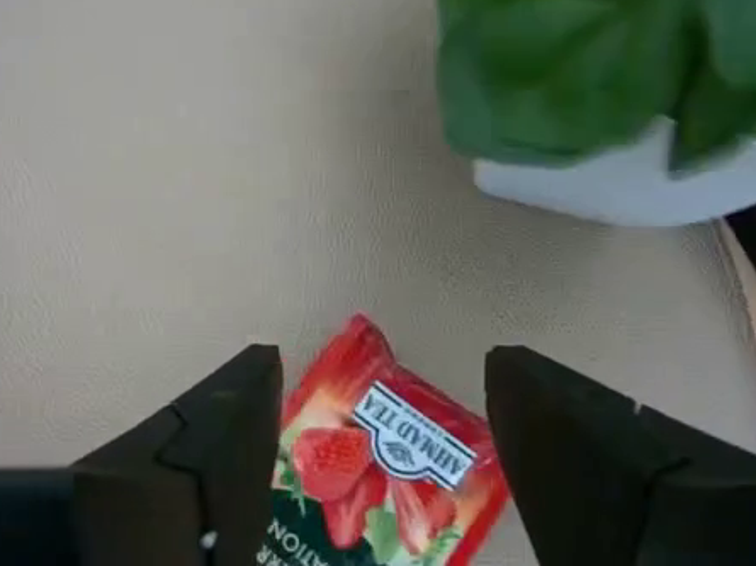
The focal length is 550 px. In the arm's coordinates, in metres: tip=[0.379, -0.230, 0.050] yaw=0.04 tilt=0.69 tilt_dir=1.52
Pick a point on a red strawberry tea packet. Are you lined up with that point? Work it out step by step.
Red strawberry tea packet: pixel (378, 456)
Spot straight below the gripper: (361, 378)
Gap right in the image ~ 0.004 m
Gap up in the image ~ -0.019 m
Image right, in the arm's axes = (cos(yaw), sin(yaw)) = (cos(0.04), sin(0.04)) = (0.999, 0.040)
Image up, in the arm's axes = (-sin(yaw), cos(yaw)) = (-0.040, 0.999)
Move = gap right * image right + gap up * image up = 0.004 * (0.999, 0.040) + (-0.019) * (-0.040, 0.999) = (0.005, -0.019) m
New position = tip + move = (0.379, -0.230) + (0.005, -0.019) = (0.384, -0.249) m
Length of the move = sqrt(0.005**2 + (-0.019)**2) = 0.01965 m
Lined up (within 0.02 m)? 0.01965 < 0.02, so yes
